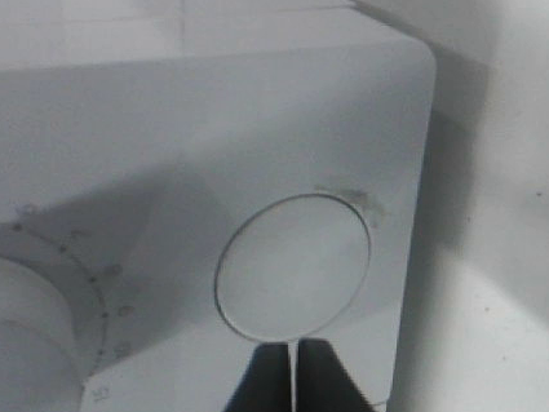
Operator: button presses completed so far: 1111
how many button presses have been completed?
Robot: 1111 presses
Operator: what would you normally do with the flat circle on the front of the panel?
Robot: press it, like a button
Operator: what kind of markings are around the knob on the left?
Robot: there's a curved line with small, faint marks along it.
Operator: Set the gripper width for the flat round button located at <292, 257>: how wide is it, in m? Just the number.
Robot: 0.035
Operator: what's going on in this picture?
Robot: a dark gripper tip is close to a pale panel that has a flat round button and part of a knob on it, with a plain light surface off to the right.
